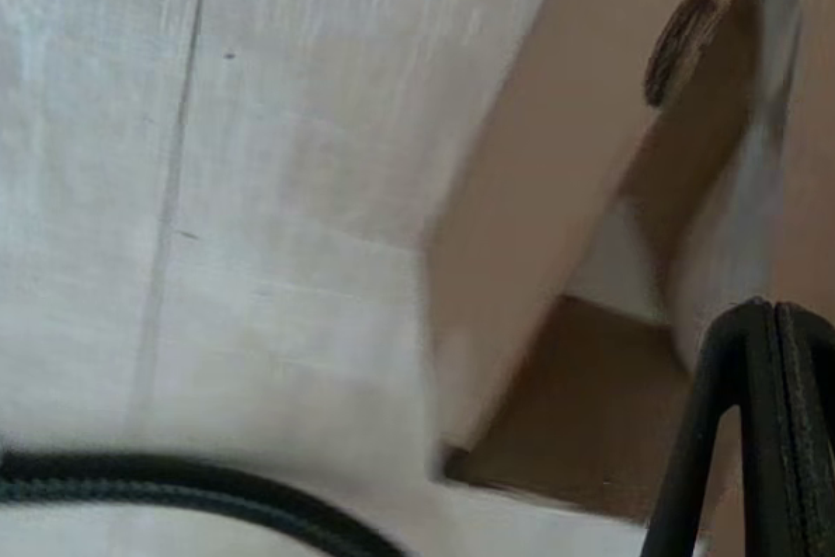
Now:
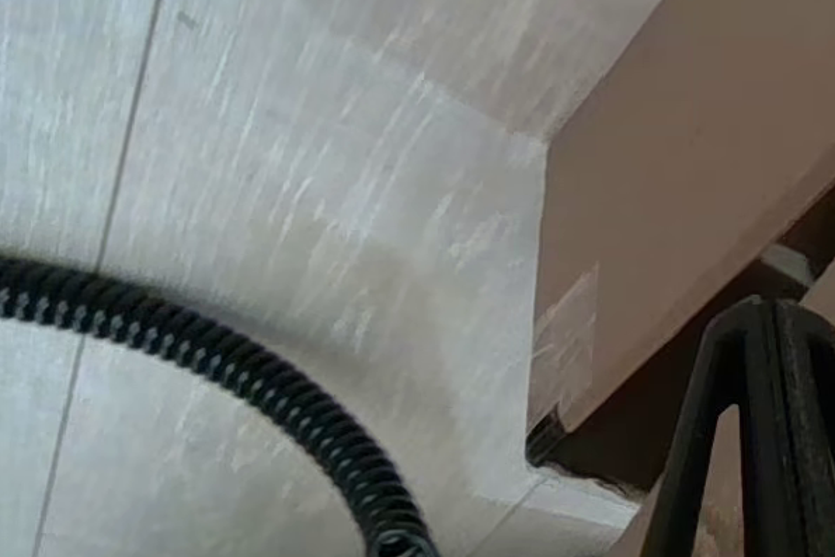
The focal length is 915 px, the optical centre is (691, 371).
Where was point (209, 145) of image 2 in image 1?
[216, 327]
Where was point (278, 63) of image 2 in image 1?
[263, 253]
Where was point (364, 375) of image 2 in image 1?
[366, 493]
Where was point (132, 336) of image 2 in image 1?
[172, 496]
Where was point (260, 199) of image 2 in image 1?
[261, 362]
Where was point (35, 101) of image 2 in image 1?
[75, 322]
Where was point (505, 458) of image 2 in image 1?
[500, 539]
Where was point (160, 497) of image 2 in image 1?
out of view
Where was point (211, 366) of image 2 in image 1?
[242, 508]
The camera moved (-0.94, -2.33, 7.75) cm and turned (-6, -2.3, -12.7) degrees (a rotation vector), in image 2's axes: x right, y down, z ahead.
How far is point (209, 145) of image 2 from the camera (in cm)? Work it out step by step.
In image 1: (216, 327)
Lens distortion: small
Without the rotation = (216, 327) rotated by (6, 2.3, 12.7) degrees = (286, 133)
Disparity in x = 286 - 209 = 77 px
Pixels from centre = 286 - 691 = -405 px
Depth = (focal length * move right - pixels from centre * move ahead) / disparity = (915 * (-0.94) - (-405) * 7.75) / 77 = (-860.1 - (-3138.75)) / 77 = 2278.65 / 77 = 29.6 cm
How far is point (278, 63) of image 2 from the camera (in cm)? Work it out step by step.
In image 1: (263, 253)
Lens distortion: small
Without the rotation = (263, 253) rotated by (6, 2.3, 12.7) degrees = (344, 69)
Disparity in x = 344 - 278 = 66 px
Pixels from centre = 344 - 691 = -347 px
Depth = (focal length * move right - pixels from centre * move ahead) / disparity = (915 * (-0.94) - (-347) * 7.75) / 66 = (-860.1 - (-2689.25)) / 66 = 1829.15 / 66 = 27.7 cm
